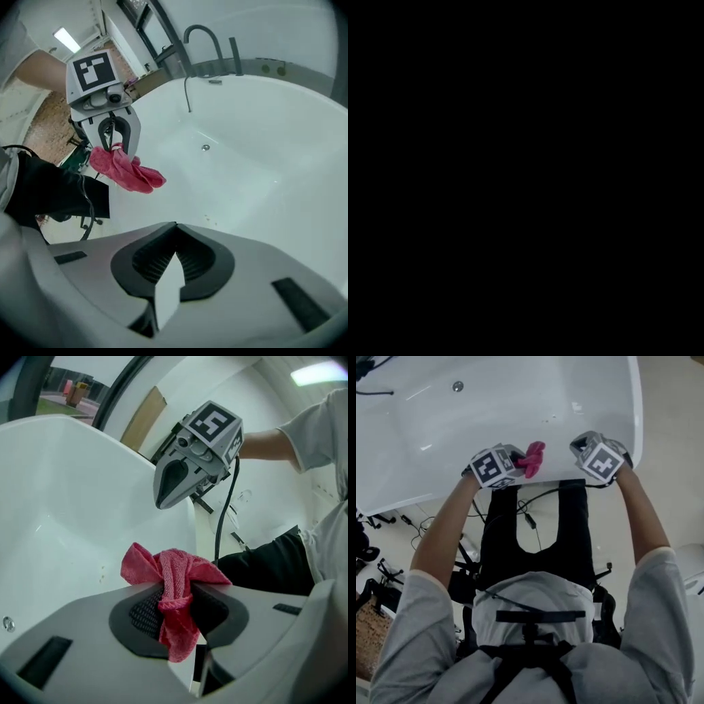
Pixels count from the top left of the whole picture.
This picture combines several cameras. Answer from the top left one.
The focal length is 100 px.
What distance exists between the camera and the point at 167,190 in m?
0.621

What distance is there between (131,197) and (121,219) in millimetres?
168

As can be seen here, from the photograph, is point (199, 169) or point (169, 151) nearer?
point (199, 169)

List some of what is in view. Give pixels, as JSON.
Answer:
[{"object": "curved faucet", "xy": [217, 48]}]

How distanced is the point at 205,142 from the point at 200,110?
0.834 ft

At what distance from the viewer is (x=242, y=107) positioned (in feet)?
1.311

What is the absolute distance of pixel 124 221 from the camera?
631 mm

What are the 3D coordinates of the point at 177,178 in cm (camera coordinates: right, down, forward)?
(1.9, 2.8, 65.1)

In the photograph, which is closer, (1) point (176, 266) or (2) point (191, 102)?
(1) point (176, 266)

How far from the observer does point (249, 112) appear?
37.9cm

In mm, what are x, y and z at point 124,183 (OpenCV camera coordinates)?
(-81, 16, 159)

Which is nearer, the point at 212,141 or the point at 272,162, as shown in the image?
the point at 272,162

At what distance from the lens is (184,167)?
68.8 centimetres

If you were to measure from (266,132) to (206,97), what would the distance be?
447mm

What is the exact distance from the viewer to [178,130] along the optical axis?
100.3cm

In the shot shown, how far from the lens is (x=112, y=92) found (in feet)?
0.388

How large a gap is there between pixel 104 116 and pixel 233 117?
0.614 metres

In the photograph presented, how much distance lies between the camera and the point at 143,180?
171 mm
